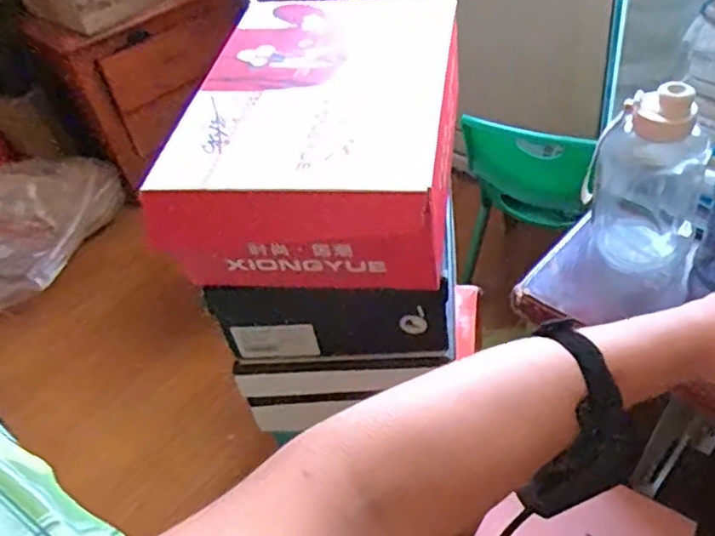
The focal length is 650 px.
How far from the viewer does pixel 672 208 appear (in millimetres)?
751

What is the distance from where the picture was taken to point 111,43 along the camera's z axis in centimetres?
154.0

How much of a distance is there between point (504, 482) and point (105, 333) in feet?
4.397

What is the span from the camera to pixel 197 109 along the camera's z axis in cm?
59.4

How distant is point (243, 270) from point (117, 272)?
1.107 m

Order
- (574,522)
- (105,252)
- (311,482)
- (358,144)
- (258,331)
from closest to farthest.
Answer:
(311,482), (358,144), (258,331), (574,522), (105,252)

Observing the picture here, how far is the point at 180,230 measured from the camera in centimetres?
56.4

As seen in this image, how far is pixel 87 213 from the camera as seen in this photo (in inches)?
66.06

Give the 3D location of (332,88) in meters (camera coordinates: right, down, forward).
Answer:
(-0.022, -0.169, 0.606)

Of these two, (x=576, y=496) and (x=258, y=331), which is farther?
(x=258, y=331)

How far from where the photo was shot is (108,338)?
4.977ft

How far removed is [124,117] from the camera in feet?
5.981

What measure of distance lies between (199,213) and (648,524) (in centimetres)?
71.0

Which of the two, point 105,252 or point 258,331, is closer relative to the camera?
point 258,331

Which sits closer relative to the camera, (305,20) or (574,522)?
(305,20)

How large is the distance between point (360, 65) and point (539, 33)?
3.062ft

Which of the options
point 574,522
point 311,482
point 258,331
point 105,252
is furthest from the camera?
point 105,252

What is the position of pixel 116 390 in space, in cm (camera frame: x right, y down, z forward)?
(-49.4, 25.0, 143.6)

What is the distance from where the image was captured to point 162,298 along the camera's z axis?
1.549 m

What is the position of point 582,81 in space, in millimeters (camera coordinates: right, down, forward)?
(510, -424, 1408)

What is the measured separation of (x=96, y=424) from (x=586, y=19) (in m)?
1.313

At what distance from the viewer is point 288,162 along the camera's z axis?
52.8cm

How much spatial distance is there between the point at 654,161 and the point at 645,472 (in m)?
0.542
